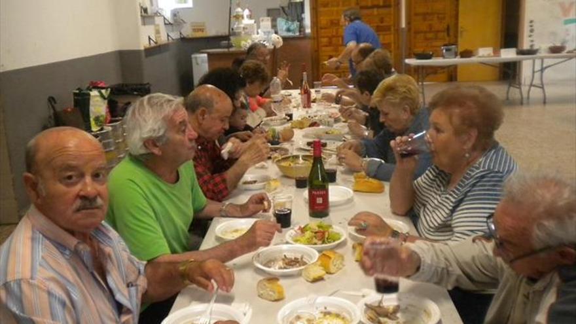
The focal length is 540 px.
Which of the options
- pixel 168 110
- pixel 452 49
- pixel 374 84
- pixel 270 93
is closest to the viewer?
pixel 168 110

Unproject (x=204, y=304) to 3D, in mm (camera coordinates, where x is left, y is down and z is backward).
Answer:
(254, 432, -1630)

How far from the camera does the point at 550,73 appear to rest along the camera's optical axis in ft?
35.3

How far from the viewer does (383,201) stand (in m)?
2.54

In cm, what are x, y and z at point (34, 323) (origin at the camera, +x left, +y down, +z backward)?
(60, 38, -127)

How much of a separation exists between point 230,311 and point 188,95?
60.1 inches

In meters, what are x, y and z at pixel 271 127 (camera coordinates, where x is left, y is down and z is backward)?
(0.13, -0.26, -4.14)

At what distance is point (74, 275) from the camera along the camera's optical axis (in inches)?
55.4

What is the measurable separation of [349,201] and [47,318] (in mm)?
1503

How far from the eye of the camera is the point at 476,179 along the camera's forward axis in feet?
6.25

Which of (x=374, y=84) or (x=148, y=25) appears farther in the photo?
(x=148, y=25)

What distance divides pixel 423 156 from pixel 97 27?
4902mm

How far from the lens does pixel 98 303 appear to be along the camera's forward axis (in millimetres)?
1488

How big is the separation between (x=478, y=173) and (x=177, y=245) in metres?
1.22

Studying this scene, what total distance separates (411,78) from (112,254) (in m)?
1.94

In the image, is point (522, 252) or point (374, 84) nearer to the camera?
point (522, 252)

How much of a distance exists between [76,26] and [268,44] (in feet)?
11.9

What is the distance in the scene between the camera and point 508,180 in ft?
4.54

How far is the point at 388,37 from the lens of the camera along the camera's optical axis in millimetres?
10938

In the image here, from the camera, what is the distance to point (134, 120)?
2045 mm

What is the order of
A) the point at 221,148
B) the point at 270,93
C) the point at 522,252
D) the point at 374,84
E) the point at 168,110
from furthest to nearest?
the point at 270,93, the point at 374,84, the point at 221,148, the point at 168,110, the point at 522,252

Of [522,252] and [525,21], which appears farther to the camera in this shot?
[525,21]

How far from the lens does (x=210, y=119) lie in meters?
2.73
